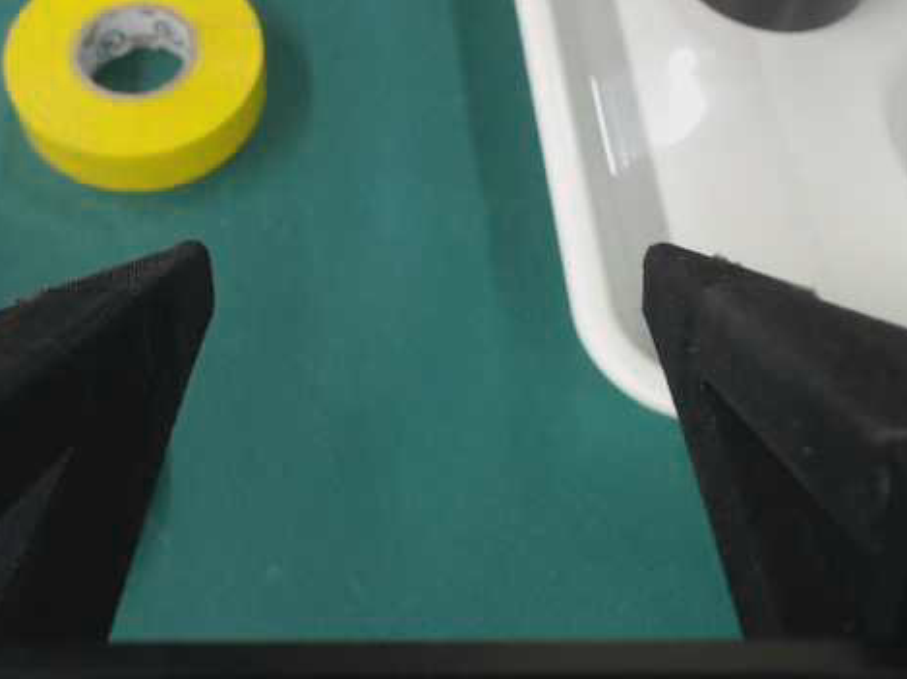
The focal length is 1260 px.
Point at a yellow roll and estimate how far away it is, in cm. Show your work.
Pixel: (134, 118)
Edges: (4, 74), (265, 74)
Span in pixels = 265 - 4 = 261 px
Real span ≈ 7.3 cm
Distance = focal length · real span / span in pixels = 1260 · 7.3 / 261 = 35.2 cm
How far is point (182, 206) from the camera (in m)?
0.359
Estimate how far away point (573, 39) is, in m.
0.398
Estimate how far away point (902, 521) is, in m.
0.085
